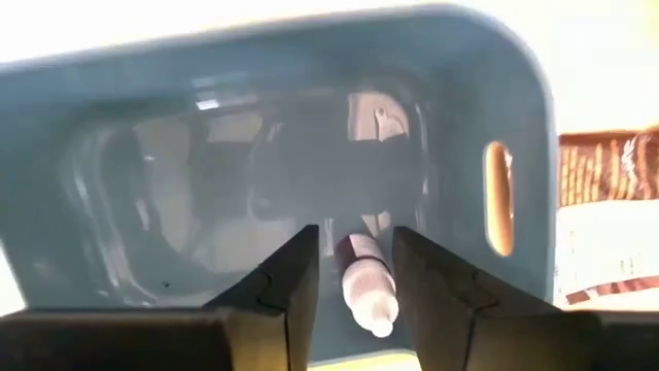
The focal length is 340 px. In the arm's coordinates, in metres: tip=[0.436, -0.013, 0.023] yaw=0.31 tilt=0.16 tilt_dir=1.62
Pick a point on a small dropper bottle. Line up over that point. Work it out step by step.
Small dropper bottle: at (367, 278)
Going straight down, the gripper lands at: (350, 214)
Offset right in the picture ~ 0.002 m
Offset up in the picture ~ -0.011 m
Picture right, in the arm's axes = (cos(yaw), sin(yaw)) = (cos(0.31), sin(0.31)) = (0.952, 0.305)
Picture up, in the arm's axes = (-sin(yaw), cos(yaw)) = (-0.305, 0.952)
Move = offset right * picture right + offset up * picture up = 0.002 * (0.952, 0.305) + (-0.011) * (-0.305, 0.952) = (0.005, -0.010) m
Goal = tip + move = (0.436, -0.013) + (0.005, -0.010) = (0.441, -0.023) m
Distance to move = sqrt(0.005**2 + (-0.010)**2) = 0.011 m
Lined up before moving (within 0.02 m)? 0.011 < 0.02, so yes
